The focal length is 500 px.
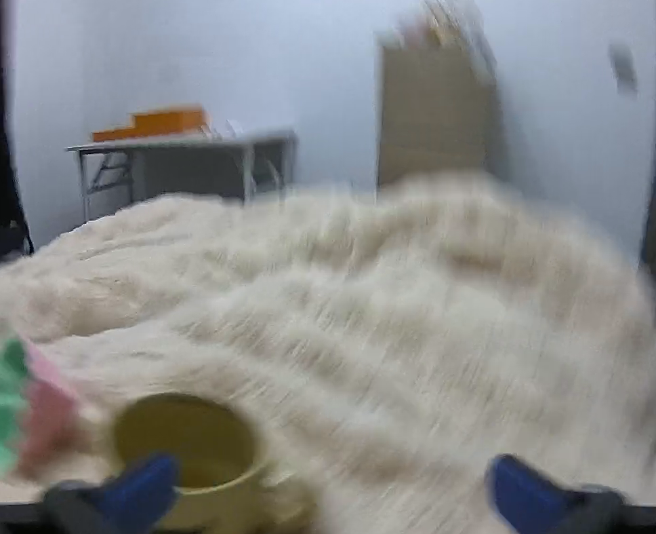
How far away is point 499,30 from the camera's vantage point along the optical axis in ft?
6.030

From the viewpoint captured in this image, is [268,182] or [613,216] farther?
[268,182]

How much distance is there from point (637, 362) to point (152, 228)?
118.7 cm

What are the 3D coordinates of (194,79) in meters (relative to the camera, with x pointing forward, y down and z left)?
(2.347, -0.953, 0.657)

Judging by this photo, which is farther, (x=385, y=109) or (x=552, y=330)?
(x=385, y=109)

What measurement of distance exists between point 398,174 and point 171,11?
154.3 cm

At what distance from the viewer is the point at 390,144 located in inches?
68.61

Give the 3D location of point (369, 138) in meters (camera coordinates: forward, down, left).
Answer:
(2.161, -0.564, -0.179)

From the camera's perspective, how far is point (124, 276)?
81.4 cm

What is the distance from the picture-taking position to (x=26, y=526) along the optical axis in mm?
70

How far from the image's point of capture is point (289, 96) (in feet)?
7.309

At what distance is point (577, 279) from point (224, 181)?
6.226ft

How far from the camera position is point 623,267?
0.697 m

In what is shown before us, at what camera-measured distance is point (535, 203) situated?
1.977 metres

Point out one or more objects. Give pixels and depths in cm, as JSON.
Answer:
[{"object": "blanket", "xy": [390, 315], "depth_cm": 44.6}, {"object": "desk", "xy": [219, 141], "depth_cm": 198.4}, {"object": "mug", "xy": [220, 437], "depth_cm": 21.7}]

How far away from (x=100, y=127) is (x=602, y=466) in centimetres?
289.6

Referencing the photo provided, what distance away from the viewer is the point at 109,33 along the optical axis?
243.0cm

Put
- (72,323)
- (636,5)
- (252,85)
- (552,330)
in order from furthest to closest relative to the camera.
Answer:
(252,85) > (636,5) > (72,323) > (552,330)
